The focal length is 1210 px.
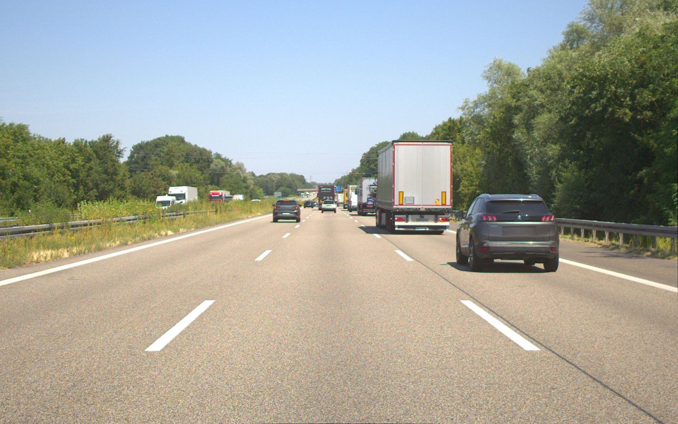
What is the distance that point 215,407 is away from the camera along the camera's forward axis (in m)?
8.74

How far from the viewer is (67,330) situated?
45.0 feet

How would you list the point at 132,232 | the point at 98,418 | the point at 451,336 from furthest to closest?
the point at 132,232 → the point at 451,336 → the point at 98,418

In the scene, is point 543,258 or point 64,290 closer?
point 64,290

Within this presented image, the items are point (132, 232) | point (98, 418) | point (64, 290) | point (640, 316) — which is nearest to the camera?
point (98, 418)

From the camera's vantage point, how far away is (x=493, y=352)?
11991 millimetres

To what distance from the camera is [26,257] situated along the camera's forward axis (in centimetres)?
2696

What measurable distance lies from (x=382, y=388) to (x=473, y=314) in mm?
6412

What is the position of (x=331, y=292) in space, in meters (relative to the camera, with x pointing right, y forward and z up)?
(-0.08, 19.51, -1.35)

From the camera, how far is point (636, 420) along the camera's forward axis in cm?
834

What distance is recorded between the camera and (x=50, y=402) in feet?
29.2

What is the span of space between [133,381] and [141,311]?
6.09 meters

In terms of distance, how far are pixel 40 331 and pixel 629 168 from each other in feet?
133

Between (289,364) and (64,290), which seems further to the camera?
(64,290)

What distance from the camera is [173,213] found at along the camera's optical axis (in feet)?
189

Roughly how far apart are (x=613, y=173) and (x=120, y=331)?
148 feet

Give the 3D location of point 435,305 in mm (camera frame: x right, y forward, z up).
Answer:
(1402, 17161, -1374)

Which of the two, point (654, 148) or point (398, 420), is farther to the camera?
point (654, 148)

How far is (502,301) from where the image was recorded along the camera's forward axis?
59.0 feet

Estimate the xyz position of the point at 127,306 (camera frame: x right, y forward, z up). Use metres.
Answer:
(-2.91, 16.80, -1.37)

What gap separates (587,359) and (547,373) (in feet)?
3.46

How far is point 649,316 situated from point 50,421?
31.8 feet

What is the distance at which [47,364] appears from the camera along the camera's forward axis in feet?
36.2
